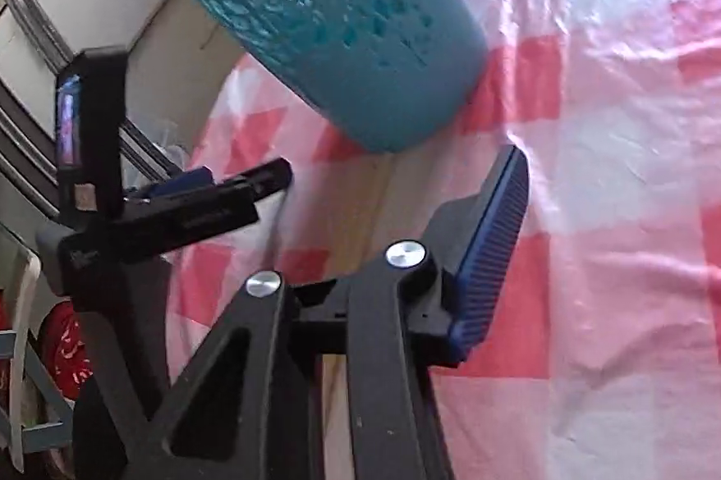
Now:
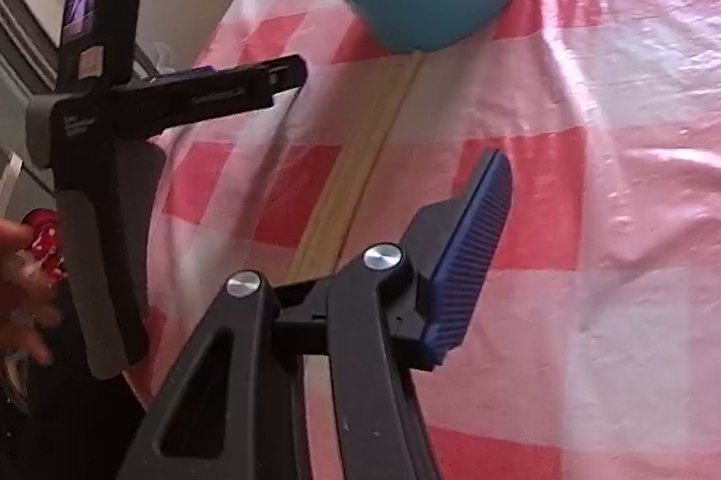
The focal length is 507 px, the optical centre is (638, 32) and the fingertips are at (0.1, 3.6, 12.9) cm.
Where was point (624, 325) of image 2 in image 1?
[595, 429]
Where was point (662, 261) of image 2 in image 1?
[627, 368]
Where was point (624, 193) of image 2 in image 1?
[588, 300]
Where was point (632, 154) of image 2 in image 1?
[595, 259]
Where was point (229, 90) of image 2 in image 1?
[216, 211]
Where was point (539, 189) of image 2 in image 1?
[510, 298]
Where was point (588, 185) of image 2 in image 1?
[554, 294]
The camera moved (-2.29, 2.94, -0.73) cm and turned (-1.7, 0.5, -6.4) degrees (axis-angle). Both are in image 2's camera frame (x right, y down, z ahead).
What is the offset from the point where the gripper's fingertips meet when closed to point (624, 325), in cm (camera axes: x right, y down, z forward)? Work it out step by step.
Same point in image 1: (595, 429)
Lens distortion: too large to triangulate
Depth by eye ≈ 12.8 cm
Right of the camera ≈ -0.4 cm
Down from the camera ≈ 8.4 cm
Offset = (right, down, depth) − fingertips = (-0.4, 8.4, 12.8) − (0.1, 3.6, 12.9) = (-0.5, 4.8, -0.1) cm
Is that point where the fingertips would close? no
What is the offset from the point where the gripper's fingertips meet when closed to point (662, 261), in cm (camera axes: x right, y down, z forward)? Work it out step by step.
Same point in image 1: (627, 368)
Lens distortion: too large to triangulate
Depth by eye ≈ 14.1 cm
Right of the camera ≈ 0.7 cm
Down from the camera ≈ 6.9 cm
Offset = (right, down, depth) − fingertips = (0.7, 6.9, 14.1) − (0.1, 3.6, 12.9) = (0.6, 3.3, 1.2) cm
Is that point where the fingertips would close? no
